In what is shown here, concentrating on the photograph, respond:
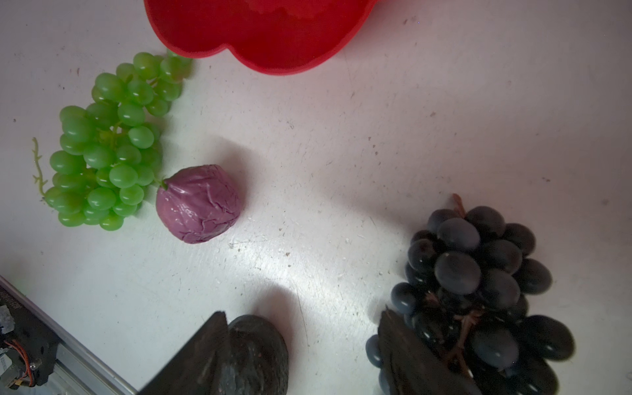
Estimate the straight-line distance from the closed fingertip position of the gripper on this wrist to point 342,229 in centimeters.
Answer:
9.1

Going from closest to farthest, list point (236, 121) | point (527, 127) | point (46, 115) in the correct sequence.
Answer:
point (527, 127) < point (236, 121) < point (46, 115)

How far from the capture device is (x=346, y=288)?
180 mm

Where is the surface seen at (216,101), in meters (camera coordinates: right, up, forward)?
(-0.081, 0.081, 0.200)

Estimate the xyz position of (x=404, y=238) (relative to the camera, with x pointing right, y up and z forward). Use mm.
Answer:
(73, -29, 165)

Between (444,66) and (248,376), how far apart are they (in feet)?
0.786

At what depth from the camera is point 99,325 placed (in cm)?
26.4

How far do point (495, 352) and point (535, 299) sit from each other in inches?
2.84

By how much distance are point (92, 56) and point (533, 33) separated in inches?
15.45

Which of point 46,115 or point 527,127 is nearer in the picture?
point 527,127

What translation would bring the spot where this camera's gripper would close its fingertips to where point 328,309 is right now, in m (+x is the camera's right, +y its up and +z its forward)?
(0.017, -0.037, 0.090)

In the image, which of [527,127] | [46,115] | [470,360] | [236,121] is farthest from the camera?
[46,115]

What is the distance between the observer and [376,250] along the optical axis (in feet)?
0.562

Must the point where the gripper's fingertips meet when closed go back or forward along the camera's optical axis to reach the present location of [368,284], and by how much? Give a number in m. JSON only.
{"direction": "forward", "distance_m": 0.080}

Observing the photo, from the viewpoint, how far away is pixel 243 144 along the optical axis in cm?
19.6

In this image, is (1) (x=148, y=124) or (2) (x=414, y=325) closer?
(2) (x=414, y=325)

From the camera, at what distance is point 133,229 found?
0.240 m

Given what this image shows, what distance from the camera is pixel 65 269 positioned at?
275 mm

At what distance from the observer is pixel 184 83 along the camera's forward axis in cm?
20.9

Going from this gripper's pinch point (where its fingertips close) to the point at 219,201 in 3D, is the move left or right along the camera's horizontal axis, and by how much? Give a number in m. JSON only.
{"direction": "left", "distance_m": 0.064}

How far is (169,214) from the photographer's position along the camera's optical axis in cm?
16.1

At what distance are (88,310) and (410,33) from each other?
0.427 meters

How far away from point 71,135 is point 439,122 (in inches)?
10.91

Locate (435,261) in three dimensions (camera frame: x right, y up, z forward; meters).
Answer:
(0.071, -0.033, 0.121)

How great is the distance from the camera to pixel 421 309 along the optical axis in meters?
0.133

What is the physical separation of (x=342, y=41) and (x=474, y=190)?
0.125m

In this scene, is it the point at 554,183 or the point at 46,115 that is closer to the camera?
the point at 554,183
